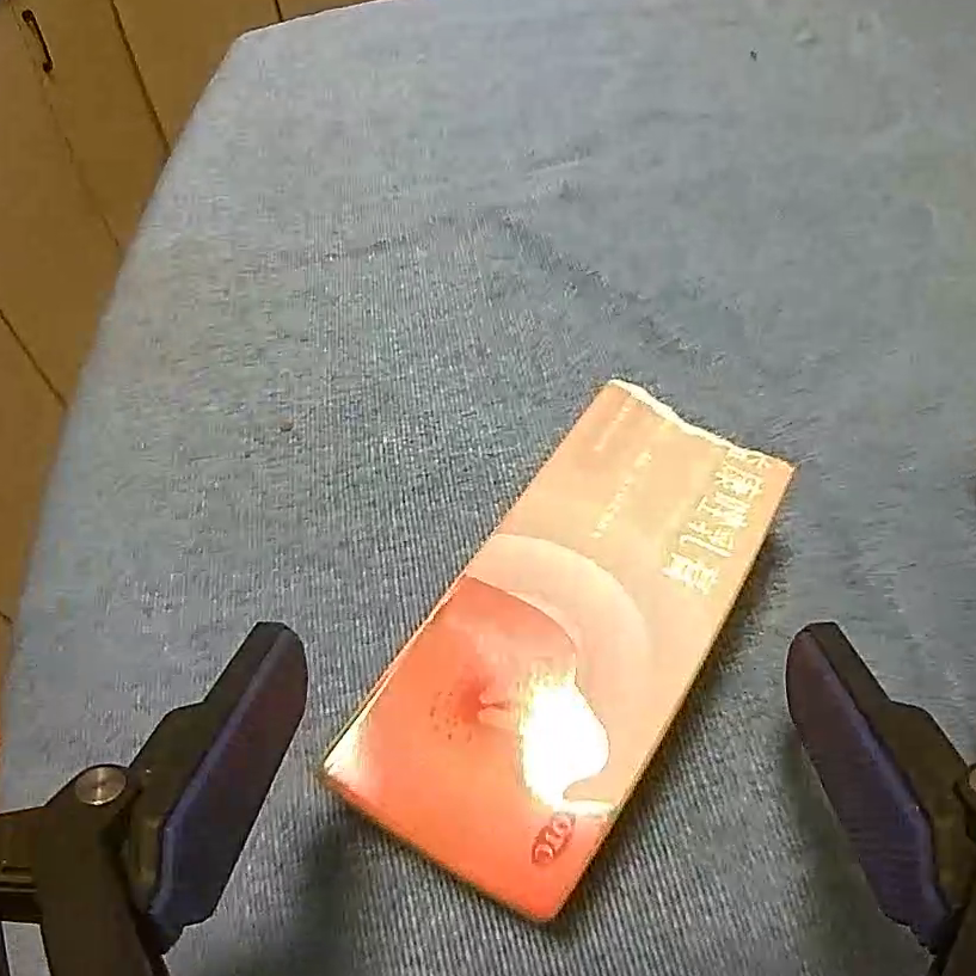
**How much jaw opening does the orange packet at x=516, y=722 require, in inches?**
1.8 in

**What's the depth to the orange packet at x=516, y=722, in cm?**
11.6 cm

